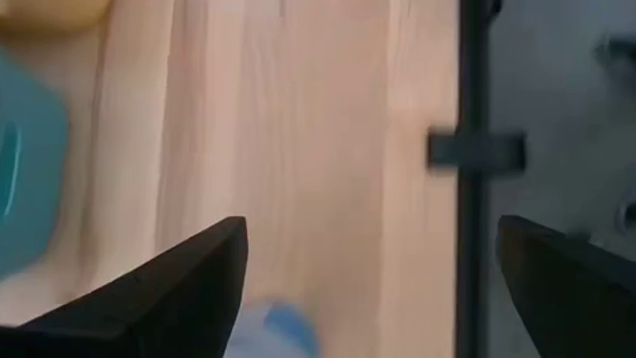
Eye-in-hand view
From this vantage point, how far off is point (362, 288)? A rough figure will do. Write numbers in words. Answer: Twenty-seven centimetres.
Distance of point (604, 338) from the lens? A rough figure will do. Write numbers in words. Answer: Seven centimetres.
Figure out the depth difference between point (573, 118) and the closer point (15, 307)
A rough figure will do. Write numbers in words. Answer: Fifty-seven centimetres.
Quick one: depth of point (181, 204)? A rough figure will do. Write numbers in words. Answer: Twenty-seven centimetres.
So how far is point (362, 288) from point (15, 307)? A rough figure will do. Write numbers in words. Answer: Twenty-one centimetres.
